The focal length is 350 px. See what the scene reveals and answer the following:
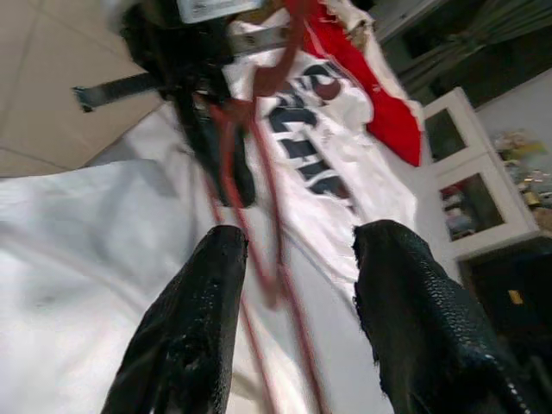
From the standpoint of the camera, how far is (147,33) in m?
0.166

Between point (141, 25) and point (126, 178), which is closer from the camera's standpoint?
point (141, 25)

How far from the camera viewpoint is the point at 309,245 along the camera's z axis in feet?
1.193

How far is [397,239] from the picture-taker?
0.083 meters

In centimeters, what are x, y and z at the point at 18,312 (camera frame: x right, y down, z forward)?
(-11.1, 4.7, 15.1)

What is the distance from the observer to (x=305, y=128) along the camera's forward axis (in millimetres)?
475

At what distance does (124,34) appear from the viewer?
177 mm

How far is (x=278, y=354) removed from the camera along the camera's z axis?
0.891 feet

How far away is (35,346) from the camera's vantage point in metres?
0.150

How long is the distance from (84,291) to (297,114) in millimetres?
360

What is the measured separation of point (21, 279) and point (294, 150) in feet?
1.054

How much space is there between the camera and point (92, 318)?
171mm

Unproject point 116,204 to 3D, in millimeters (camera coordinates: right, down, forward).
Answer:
(-94, 1, 207)

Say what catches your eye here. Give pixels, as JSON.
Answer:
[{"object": "red wire", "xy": [259, 172]}]

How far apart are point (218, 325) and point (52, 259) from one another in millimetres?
143

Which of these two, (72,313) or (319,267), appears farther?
(319,267)

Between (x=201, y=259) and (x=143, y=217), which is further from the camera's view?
(x=143, y=217)

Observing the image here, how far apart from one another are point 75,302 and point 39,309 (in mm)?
15
